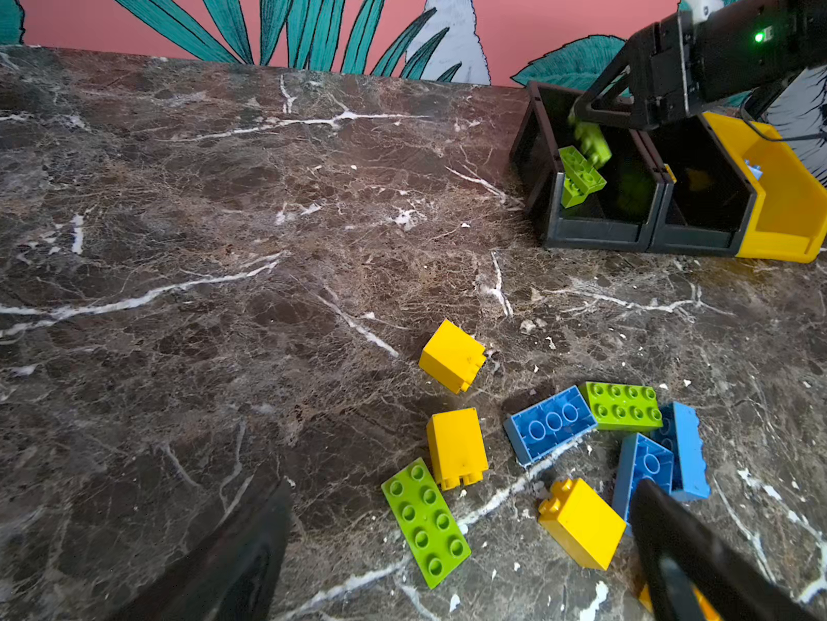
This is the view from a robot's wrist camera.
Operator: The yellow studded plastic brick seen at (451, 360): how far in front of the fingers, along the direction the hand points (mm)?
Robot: 154 mm
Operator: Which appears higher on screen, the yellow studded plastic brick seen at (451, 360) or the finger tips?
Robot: the yellow studded plastic brick seen at (451, 360)
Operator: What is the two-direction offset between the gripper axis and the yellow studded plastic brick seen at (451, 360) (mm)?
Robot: 1 mm to the left, then 69 mm down
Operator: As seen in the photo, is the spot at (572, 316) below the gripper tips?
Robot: no
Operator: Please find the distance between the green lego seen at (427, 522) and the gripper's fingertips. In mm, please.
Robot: 156 mm
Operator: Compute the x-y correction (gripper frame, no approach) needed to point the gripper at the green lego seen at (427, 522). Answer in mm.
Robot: 17 mm to the left, then 133 mm down
